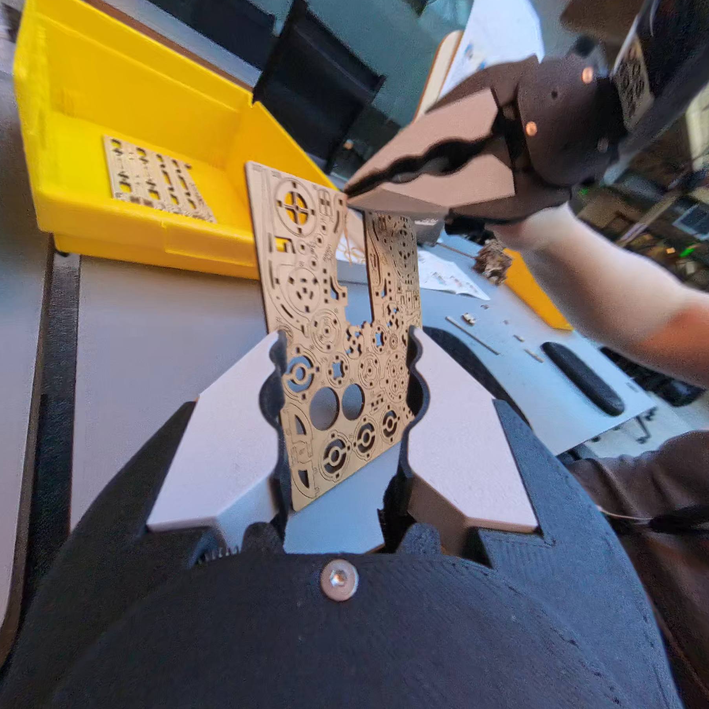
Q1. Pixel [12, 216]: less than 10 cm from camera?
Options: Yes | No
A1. No

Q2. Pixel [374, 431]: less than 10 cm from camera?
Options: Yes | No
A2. No

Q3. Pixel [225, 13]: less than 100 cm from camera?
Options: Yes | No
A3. No

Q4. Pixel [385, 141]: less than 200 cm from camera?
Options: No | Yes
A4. No

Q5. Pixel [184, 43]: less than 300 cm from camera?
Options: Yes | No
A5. Yes

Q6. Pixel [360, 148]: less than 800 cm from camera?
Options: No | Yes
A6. Yes

